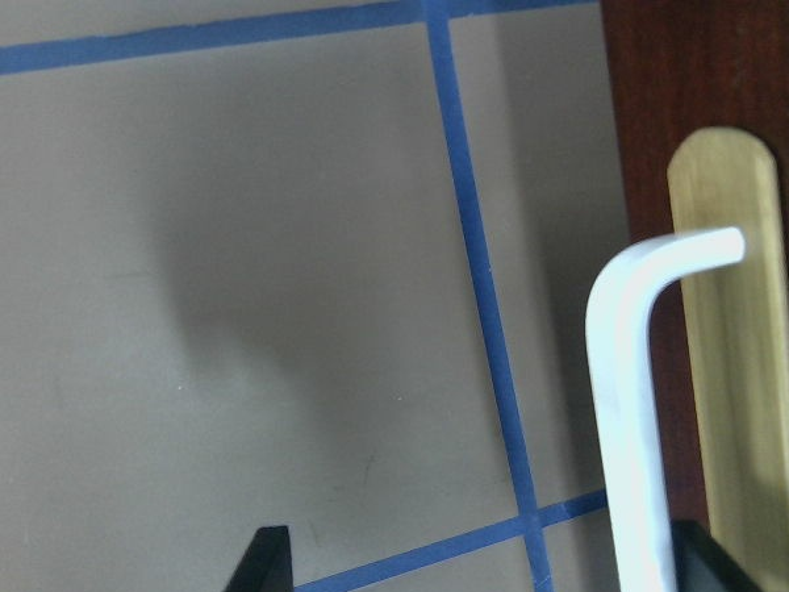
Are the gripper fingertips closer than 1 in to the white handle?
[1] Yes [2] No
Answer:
2
